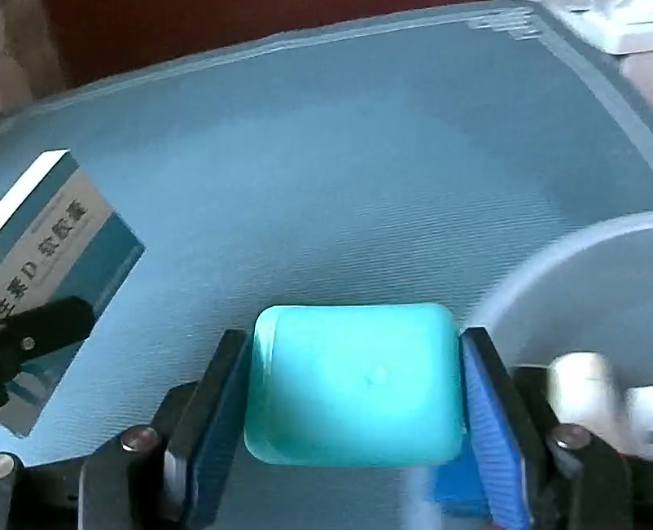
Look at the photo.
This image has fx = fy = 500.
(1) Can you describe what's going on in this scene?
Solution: A black gripper with blue pads holds a shiny turquoise case above a blue-grey textured surface. On the left is part of a teal and pale box printed with Chinese characters, with a black mechanical part in front of it. On the right is a round, pale grey container with white objects near its lower edge.
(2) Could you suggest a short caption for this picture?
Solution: Gripper holding a turquoise case
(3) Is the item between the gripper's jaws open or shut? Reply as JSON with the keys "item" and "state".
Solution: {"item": "turquoise case", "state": "shut"}
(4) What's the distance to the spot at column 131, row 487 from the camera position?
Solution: about 0.067 meters
